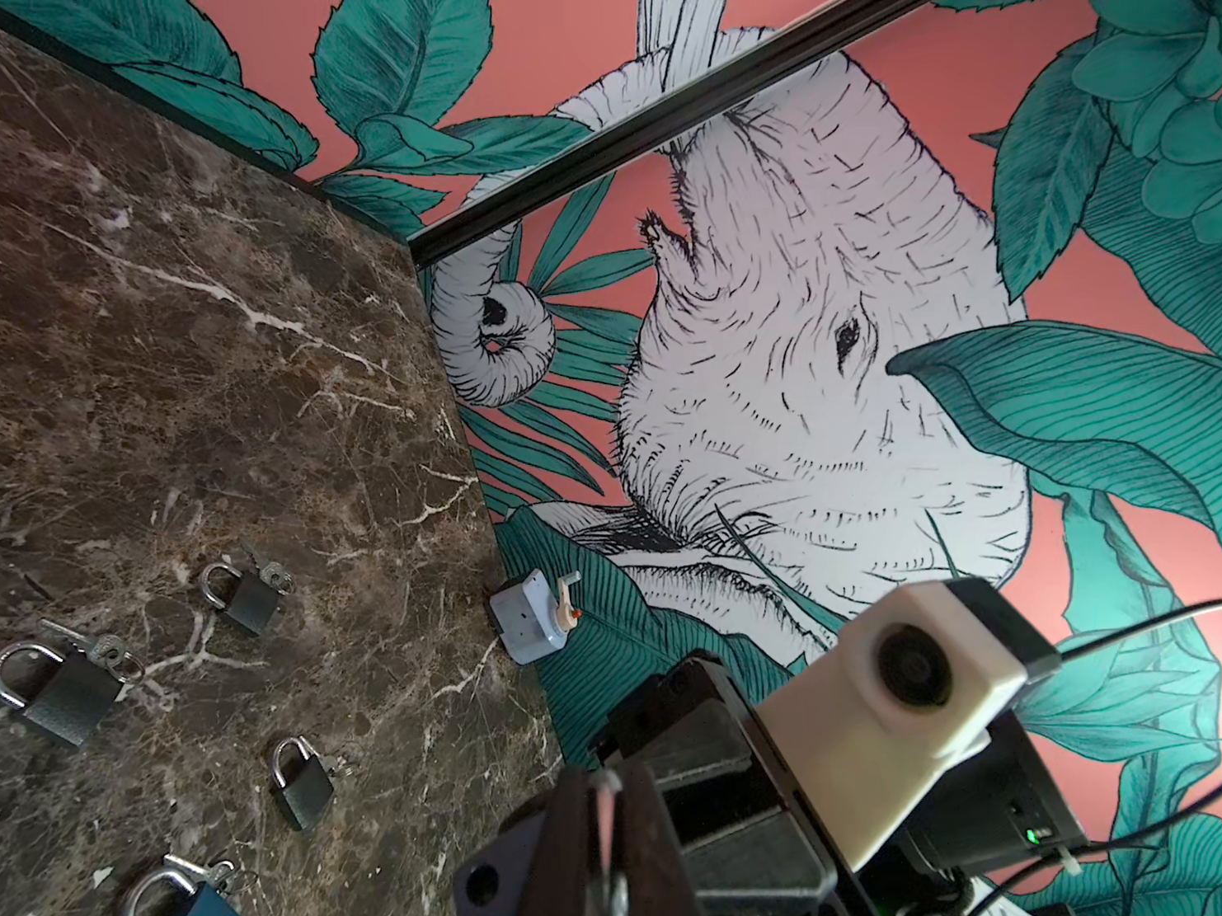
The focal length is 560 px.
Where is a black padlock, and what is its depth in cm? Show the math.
Pixel: (301, 795)
Edge pixels: (279, 742), (317, 819)
Size in pixels = sqrt((317 - 279)^2 + (819 - 742)^2) = 86 px
True size: about 5.3 cm
Depth = focal length * true size / size in pixels = 560 * 5.3 / 86 = 34.5 cm
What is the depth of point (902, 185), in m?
0.627
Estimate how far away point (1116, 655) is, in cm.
59.2
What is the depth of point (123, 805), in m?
0.279
